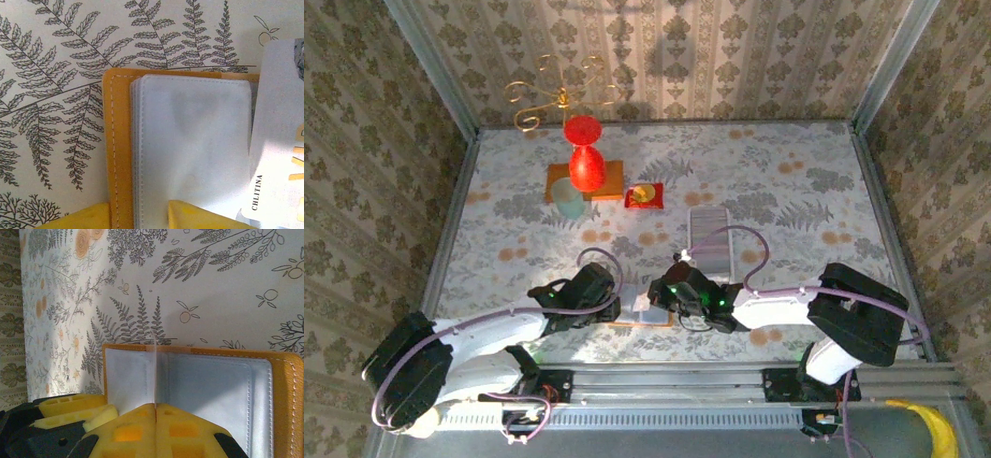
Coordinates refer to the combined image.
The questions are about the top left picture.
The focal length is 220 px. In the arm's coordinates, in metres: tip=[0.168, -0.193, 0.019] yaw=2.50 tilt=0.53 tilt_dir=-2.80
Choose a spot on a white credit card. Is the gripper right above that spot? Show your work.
White credit card: at (280, 161)
Where the gripper would land: (139, 212)
Offset right in the picture ≈ 0.063 m
Offset up in the picture ≈ 0.021 m
Picture right, in the arm's axes = (cos(yaw), sin(yaw)) = (cos(2.50), sin(2.50)) = (-0.801, 0.598)
Picture up, in the arm's axes = (-sin(yaw), cos(yaw)) = (-0.598, -0.801)
Move = offset right × picture right + offset up × picture up = 0.063 × (-0.801, 0.598) + 0.021 × (-0.598, -0.801) = (-0.063, 0.021) m
Goal = tip + move = (0.168, -0.193) + (-0.063, 0.021) = (0.105, -0.172) m
Length of the move = √((-0.063)² + 0.021²) = 0.066 m
Lined up (within 0.02 m)? 0.066 ≥ 0.02, so no
